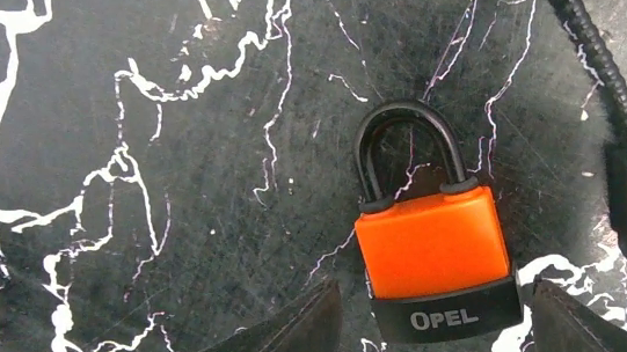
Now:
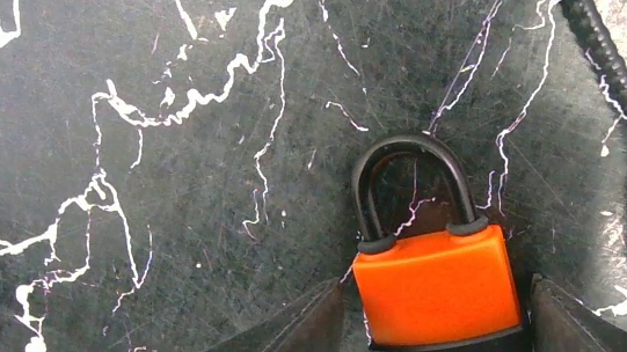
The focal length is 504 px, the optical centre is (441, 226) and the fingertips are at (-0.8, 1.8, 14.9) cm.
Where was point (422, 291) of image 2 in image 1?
[419, 244]
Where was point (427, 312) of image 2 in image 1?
[422, 265]
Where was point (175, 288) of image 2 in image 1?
[191, 255]
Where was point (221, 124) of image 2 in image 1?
[234, 97]
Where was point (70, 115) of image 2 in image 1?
[95, 92]
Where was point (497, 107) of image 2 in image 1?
[485, 76]
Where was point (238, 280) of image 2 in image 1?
[249, 246]
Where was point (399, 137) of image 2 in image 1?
[395, 104]
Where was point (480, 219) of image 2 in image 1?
[470, 179]
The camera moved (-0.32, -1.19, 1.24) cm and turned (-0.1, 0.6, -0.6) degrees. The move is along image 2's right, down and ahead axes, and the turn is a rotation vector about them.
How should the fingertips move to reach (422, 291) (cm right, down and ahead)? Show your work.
Match in image 1: (419, 244)
Lens distortion: small
Without the rotation = (419, 244) rotated by (0.1, -0.6, 0.6) degrees = (414, 243)
Shift in y = 243 - 291 = -48 px
Pixels from centre = 243 - 226 = 17 px
Depth = (focal length · move down - pixels from centre · move ahead) / shift = (504 · (-1.19) - 17 · 1.24) / (-48) = (-599.76 - 21.08) / (-48) = -620.84 / (-48) = 12.9 cm
Right of the camera = (x - centre x) · depth / focal length = (422 - 441) · 12.9 / 504 = -0.5 cm
Down from the camera = (y - centre y) · depth / focal length = (291 - 226) · 12.9 / 504 = 1.7 cm
Offset = (right, down, depth) - fingertips = (-0.5, 1.7, 12.9) - (-0.8, 1.8, 14.9) = (0.3, -0.1, -2.0) cm
Between the fingers? maybe
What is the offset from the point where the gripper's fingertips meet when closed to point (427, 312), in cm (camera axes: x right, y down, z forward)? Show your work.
Match in image 1: (422, 265)
Lens distortion: small
Without the rotation = (422, 265) rotated by (0.1, -0.6, 0.6) degrees = (416, 264)
Shift in y = 264 - 312 = -48 px
Pixels from centre = 264 - 226 = 38 px
Depth = (focal length · move down - pixels from centre · move ahead) / shift = (504 · (-1.19) - 38 · 1.24) / (-48) = (-599.76 - 47.12) / (-48) = -646.88 / (-48) = 13.5 cm
Right of the camera = (x - centre x) · depth / focal length = (427 - 441) · 13.5 / 504 = -0.4 cm
Down from the camera = (y - centre y) · depth / focal length = (312 - 226) · 13.5 / 504 = 2.3 cm
Offset = (right, down, depth) - fingertips = (-0.4, 2.3, 13.5) - (-0.8, 1.8, 14.9) = (0.4, 0.5, -1.4) cm
Between the fingers? yes
